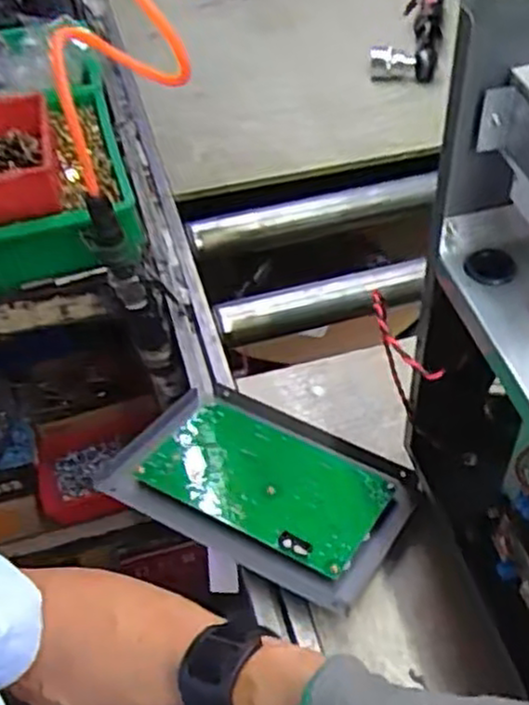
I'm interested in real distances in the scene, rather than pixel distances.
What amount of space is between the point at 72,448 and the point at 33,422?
2.83 inches

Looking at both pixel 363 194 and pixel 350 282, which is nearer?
pixel 350 282

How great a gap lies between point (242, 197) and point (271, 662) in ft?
2.210

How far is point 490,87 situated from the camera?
38.4 centimetres

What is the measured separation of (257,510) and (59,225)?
0.352 metres

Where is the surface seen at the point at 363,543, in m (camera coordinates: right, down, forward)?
(0.076, 0.149, 0.556)

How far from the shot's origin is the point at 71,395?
1.137m

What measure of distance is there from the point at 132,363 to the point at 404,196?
47.9 centimetres

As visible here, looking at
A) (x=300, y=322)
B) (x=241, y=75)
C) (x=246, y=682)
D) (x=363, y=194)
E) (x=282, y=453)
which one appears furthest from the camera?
(x=241, y=75)

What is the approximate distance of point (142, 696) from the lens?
0.356 m

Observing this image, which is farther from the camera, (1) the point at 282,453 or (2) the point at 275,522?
(1) the point at 282,453

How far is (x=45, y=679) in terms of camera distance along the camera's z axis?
1.292 ft

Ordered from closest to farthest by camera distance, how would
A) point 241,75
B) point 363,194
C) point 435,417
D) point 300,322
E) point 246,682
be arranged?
point 246,682 < point 435,417 < point 300,322 < point 363,194 < point 241,75

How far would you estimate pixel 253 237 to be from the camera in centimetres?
89.3

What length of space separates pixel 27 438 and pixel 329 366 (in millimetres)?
566

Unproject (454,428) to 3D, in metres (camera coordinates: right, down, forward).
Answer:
(0.146, 0.058, 0.551)

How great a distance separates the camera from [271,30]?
119.5cm

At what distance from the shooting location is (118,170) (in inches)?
32.02

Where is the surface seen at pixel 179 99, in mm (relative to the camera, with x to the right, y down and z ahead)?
(-106, -324, 1022)

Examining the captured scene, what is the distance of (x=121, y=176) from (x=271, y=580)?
46.5 centimetres

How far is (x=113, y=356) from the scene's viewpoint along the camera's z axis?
115.0cm

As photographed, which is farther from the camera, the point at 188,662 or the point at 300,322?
the point at 300,322

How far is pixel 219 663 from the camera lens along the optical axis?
32.8 centimetres
